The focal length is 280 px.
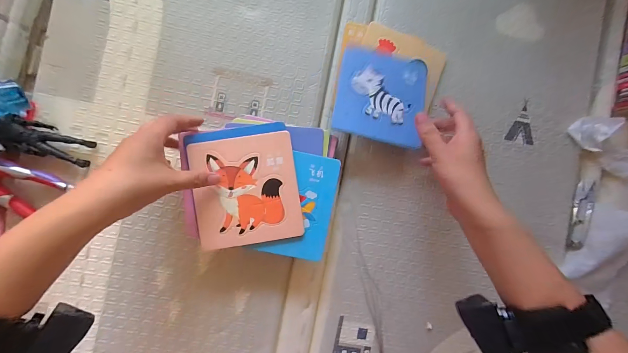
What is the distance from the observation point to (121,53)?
37.0 centimetres

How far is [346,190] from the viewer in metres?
0.395

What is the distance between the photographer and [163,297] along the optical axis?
1.214 feet

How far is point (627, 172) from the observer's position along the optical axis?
401 millimetres

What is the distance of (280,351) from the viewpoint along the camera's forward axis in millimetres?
383

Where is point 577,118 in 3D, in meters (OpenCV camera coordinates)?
(0.382, -0.085, 0.403)

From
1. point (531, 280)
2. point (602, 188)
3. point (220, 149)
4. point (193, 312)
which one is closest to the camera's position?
point (531, 280)

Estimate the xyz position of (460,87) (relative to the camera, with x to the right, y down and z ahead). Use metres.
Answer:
(0.212, -0.128, 0.402)

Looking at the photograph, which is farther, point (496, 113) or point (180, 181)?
point (496, 113)

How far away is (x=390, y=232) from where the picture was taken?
38.9 centimetres

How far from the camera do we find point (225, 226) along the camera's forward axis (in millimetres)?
321

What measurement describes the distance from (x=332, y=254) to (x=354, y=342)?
125mm

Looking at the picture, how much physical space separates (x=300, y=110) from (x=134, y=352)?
1.278 ft

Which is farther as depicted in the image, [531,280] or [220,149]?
[220,149]

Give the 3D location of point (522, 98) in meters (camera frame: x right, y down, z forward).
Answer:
(0.303, -0.114, 0.405)

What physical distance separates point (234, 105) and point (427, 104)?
266mm

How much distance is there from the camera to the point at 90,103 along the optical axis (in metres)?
0.371

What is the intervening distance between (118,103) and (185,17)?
147mm

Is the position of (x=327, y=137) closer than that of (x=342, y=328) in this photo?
Yes

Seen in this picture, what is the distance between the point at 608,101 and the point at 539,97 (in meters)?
0.111

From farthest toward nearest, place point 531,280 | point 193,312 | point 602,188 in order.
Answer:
1. point 602,188
2. point 193,312
3. point 531,280

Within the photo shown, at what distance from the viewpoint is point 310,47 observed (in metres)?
0.385

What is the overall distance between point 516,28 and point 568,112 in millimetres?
142
